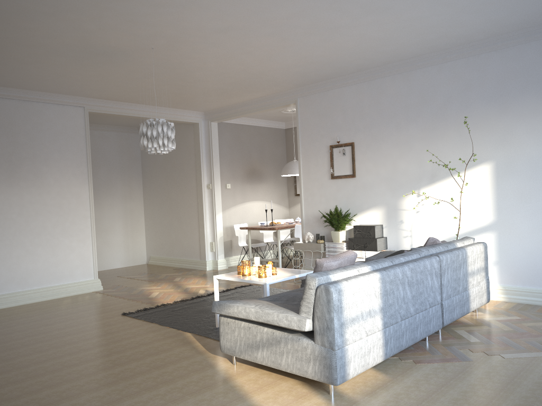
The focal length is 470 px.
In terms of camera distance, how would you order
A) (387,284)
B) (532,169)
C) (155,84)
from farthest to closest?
(155,84), (532,169), (387,284)

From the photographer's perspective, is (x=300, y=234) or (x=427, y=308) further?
(x=300, y=234)

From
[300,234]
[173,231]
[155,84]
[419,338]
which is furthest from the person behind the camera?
[173,231]

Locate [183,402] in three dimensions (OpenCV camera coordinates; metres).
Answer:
(-0.54, 1.18, 2.88)

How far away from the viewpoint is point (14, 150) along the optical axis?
609cm

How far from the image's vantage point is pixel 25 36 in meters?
4.22

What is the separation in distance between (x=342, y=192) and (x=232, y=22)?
2970 mm

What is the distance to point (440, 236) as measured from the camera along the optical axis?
216 inches

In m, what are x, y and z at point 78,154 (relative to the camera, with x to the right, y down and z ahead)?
(-2.74, -0.80, 6.69)

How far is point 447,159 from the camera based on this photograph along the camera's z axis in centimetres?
538

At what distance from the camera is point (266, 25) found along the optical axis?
4236mm

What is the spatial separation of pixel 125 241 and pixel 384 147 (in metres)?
5.70

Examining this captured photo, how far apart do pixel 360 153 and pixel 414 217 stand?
112 cm

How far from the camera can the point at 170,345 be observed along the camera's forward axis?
4.03 meters

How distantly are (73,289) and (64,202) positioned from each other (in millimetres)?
1220

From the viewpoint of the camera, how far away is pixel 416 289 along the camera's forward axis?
3.50 m

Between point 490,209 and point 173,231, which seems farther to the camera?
point 173,231

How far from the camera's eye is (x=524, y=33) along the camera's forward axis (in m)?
4.71

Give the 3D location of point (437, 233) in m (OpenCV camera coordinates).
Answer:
(1.95, 0.27, 5.51)

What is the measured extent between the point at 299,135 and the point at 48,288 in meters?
4.08

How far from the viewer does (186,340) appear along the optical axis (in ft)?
13.6

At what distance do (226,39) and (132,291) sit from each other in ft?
12.5

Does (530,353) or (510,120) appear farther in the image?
(510,120)
